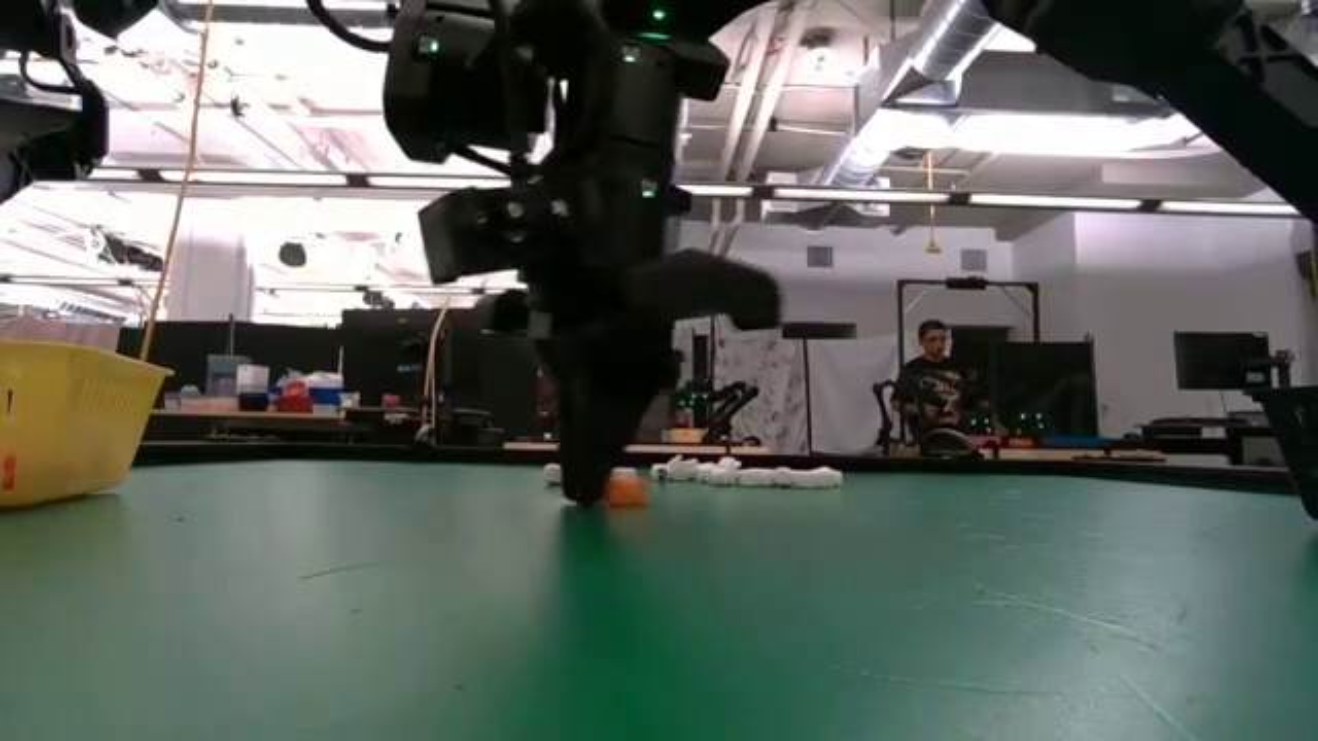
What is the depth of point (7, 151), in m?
0.490
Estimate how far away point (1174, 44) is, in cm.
35.1
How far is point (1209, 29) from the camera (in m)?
0.337
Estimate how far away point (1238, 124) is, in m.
0.365
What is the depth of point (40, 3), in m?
0.526
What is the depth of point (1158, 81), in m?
0.374
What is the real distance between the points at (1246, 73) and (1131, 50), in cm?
5.4
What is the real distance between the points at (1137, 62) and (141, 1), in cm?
64.6
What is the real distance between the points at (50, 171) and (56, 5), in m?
0.137
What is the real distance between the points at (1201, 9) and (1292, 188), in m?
0.122
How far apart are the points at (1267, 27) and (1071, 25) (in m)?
0.091
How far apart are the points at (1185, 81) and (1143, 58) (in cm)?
2.5
